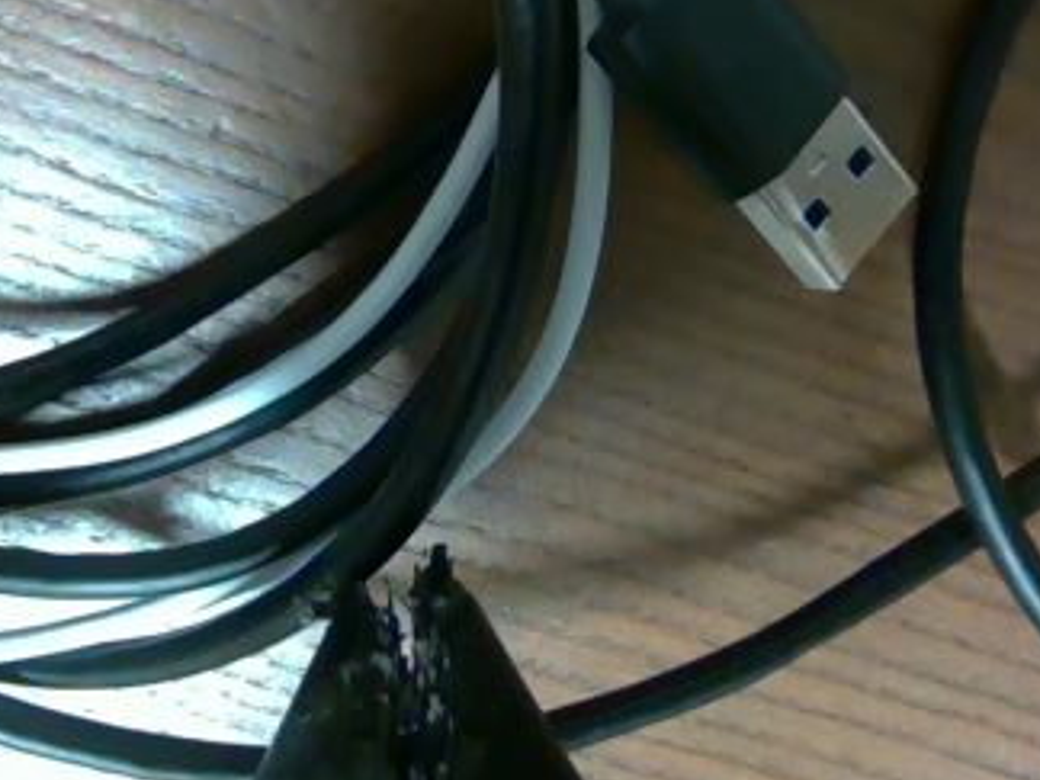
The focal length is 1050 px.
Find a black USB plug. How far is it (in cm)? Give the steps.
Pixel: (714, 56)
Edge pixels: (679, 153), (810, 29)
Size in the image = √((810 − 679)² + (153 − 29)²) = 180 px
Physical size ≈ 1.5 cm
Depth = focal length × physical size / size in the image = 1050 × 1.5 / 180 = 8.8 cm
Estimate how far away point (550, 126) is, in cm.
8.9
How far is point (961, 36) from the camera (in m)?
0.106
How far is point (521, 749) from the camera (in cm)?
6.3
